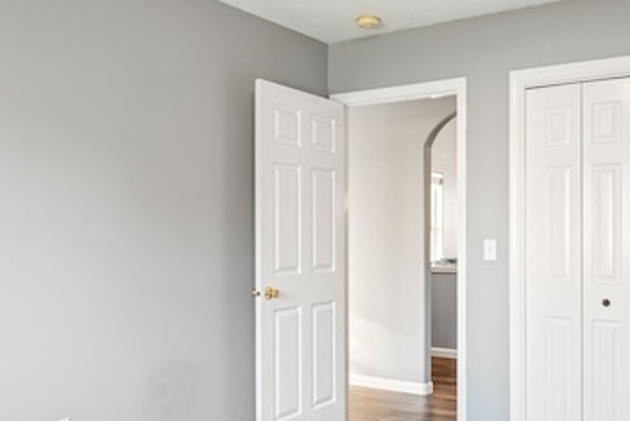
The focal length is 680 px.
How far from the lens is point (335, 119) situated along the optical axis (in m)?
4.17

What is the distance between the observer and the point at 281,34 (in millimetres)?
4065

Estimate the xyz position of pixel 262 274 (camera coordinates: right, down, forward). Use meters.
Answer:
(-0.27, 0.34, 3.56)

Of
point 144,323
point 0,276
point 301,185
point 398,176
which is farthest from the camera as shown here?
point 398,176

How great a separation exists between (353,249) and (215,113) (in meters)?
2.53

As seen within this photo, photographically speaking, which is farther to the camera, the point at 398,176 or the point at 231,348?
the point at 398,176

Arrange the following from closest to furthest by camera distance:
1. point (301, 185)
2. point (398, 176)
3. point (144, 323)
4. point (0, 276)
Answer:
point (0, 276) < point (144, 323) < point (301, 185) < point (398, 176)

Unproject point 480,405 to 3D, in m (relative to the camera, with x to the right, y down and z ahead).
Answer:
(0.93, 1.09, 3.69)

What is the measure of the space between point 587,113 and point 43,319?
2.74m

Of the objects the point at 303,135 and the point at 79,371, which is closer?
the point at 79,371

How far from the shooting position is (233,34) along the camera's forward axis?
375 cm

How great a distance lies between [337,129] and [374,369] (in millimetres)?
2393

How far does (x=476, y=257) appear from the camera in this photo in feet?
12.3

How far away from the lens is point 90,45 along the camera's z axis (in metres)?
3.06

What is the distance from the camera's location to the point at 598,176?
133 inches

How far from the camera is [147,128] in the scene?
3.29 metres

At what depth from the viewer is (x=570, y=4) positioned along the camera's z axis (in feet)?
11.5

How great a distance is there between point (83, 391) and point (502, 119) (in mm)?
2484

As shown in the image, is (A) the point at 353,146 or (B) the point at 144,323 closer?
(B) the point at 144,323

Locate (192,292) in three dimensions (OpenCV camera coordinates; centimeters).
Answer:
(-61, 42, 349)

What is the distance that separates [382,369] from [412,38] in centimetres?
285

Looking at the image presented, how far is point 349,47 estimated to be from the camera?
4.32 meters

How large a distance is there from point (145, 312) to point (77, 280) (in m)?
0.39
